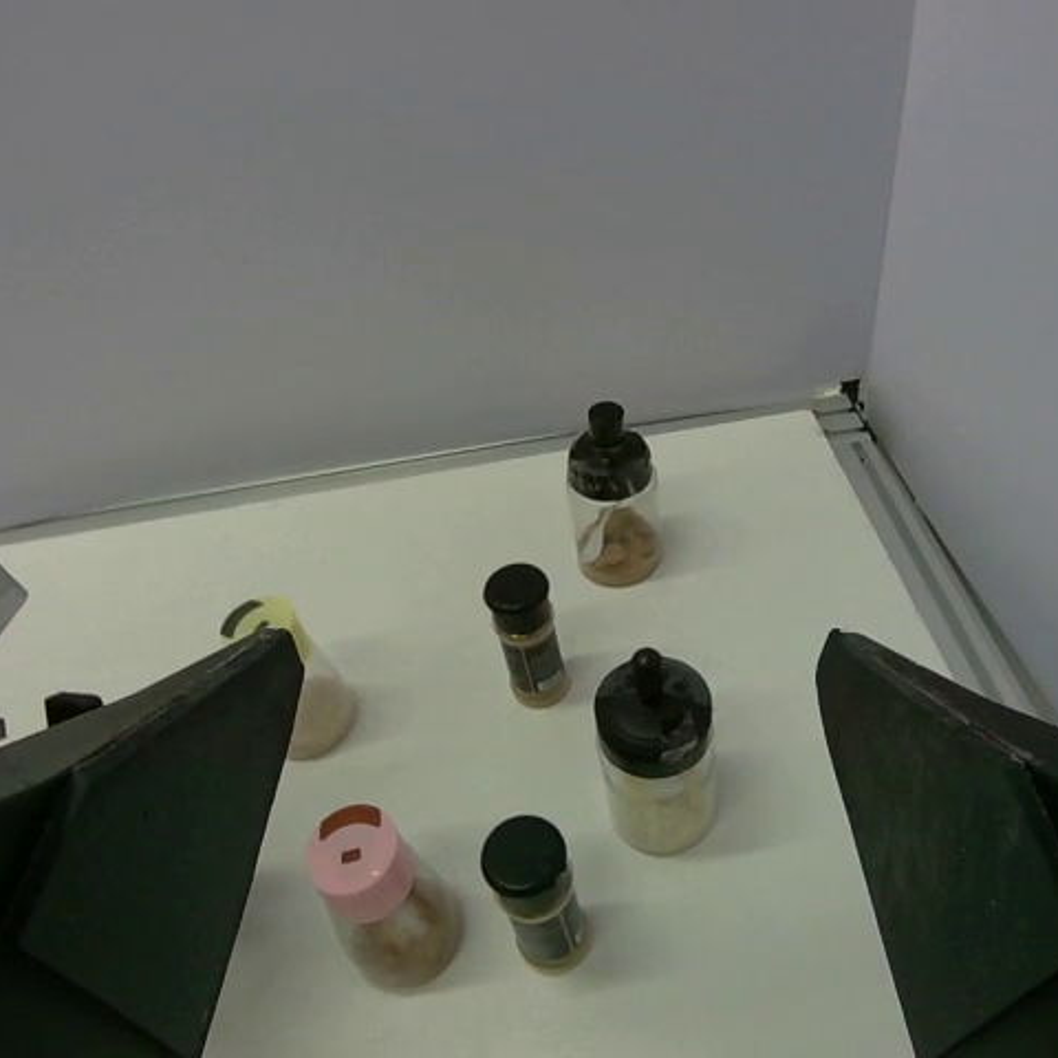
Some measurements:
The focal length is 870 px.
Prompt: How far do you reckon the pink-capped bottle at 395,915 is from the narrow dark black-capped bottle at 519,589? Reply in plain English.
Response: Straight-line distance, the pink-capped bottle at 395,915 to the narrow dark black-capped bottle at 519,589: 193 mm.

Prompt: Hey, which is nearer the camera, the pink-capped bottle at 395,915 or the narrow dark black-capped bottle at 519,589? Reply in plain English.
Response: From the camera's viewpoint, the closer of the pink-capped bottle at 395,915 and the narrow dark black-capped bottle at 519,589 is the pink-capped bottle.

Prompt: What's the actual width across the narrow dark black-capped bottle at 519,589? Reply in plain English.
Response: To grasp the narrow dark black-capped bottle at 519,589, the gripper must open about 33 mm.

